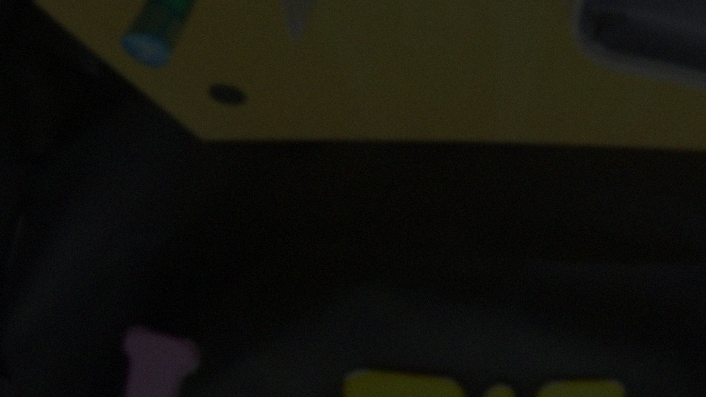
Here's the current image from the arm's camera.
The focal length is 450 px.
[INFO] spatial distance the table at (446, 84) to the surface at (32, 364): 34.3 inches.
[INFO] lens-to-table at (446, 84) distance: 17.5 inches.
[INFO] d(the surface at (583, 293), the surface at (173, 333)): 21.5 inches.
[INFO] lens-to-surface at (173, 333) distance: 22.1 inches.
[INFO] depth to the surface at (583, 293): 17.7 inches.
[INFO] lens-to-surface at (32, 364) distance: 23.2 inches.
